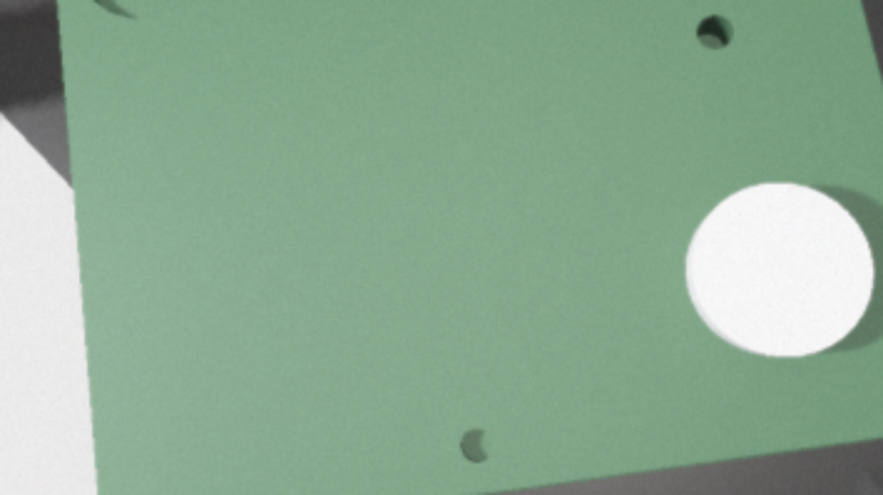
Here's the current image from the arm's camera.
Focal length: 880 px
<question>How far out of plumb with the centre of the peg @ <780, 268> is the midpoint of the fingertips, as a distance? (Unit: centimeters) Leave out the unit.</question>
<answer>7.2</answer>
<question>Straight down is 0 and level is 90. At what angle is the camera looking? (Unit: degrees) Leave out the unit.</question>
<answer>11</answer>
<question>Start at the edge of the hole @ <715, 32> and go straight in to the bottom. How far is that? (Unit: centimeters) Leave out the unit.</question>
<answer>1.5</answer>
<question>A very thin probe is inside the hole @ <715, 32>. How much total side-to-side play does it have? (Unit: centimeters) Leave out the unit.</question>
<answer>0.9</answer>
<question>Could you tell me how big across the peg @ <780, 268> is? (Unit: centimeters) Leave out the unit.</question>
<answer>4.0</answer>
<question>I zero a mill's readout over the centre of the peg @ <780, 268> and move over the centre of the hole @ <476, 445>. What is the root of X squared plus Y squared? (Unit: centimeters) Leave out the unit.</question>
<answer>8.4</answer>
